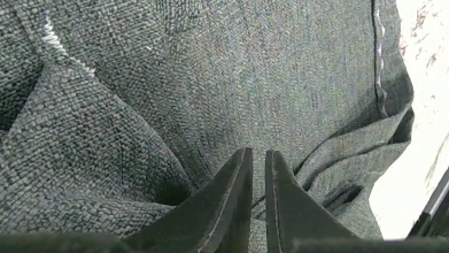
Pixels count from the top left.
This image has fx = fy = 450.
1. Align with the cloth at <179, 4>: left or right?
left
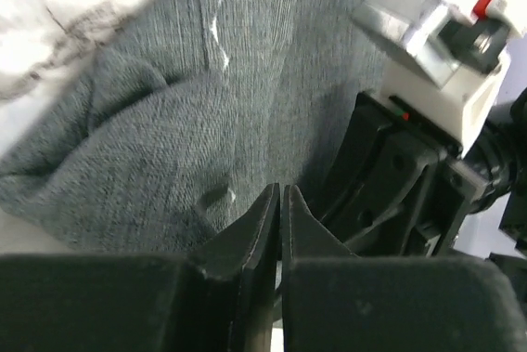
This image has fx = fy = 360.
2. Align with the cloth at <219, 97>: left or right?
left
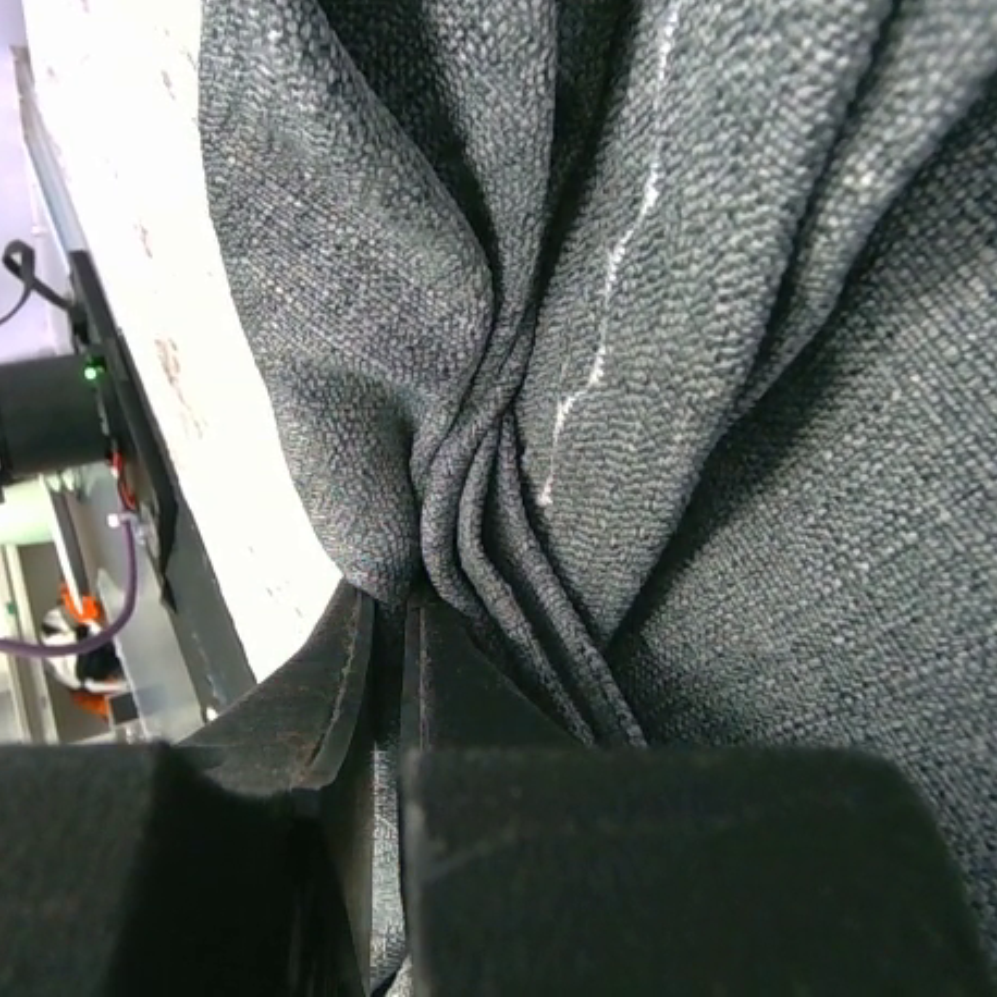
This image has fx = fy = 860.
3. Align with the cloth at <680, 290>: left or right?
right
